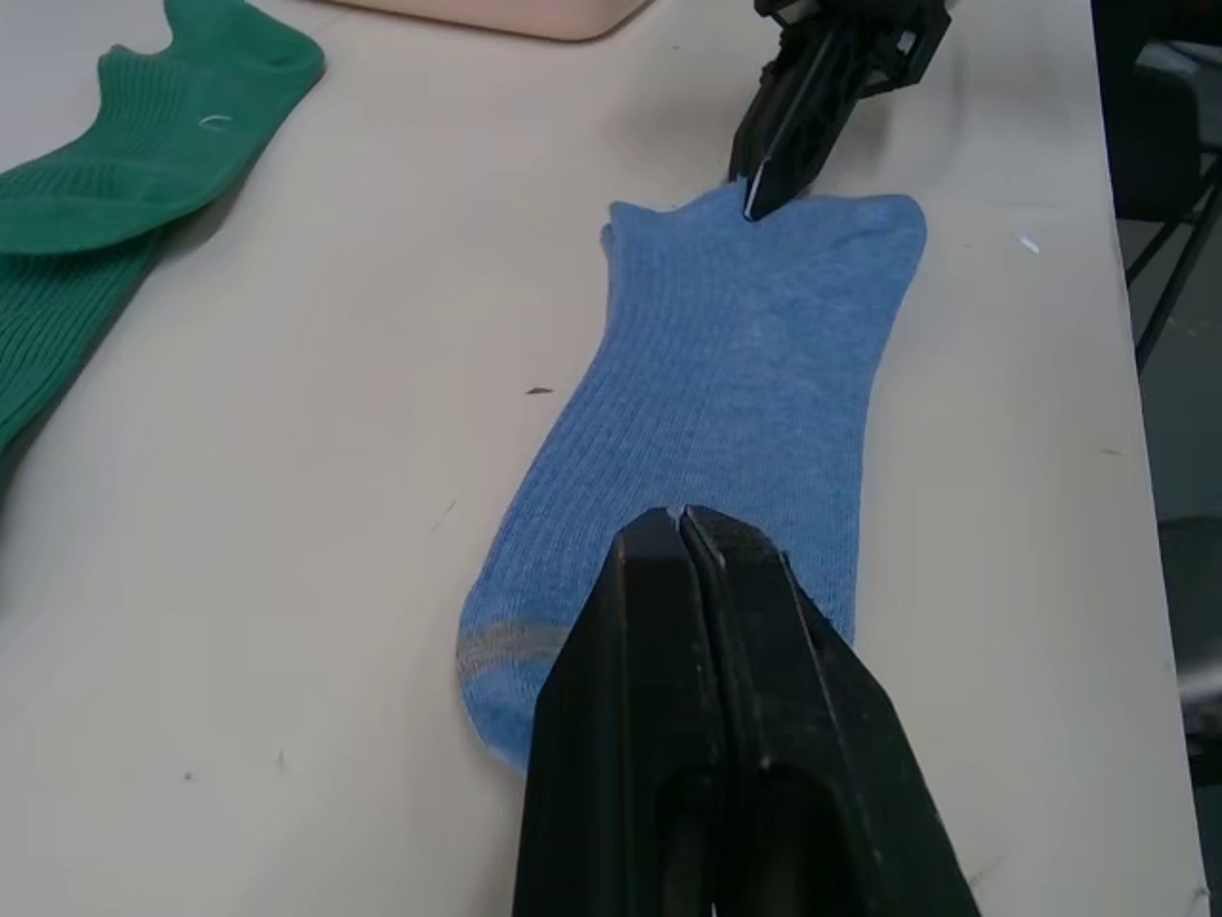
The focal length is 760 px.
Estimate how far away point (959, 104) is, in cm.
34.6
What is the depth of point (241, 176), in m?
0.30
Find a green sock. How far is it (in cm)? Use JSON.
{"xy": [188, 113], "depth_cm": 31.6}
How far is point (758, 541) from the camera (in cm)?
7.8
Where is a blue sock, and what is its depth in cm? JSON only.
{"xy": [722, 392], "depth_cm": 20.3}
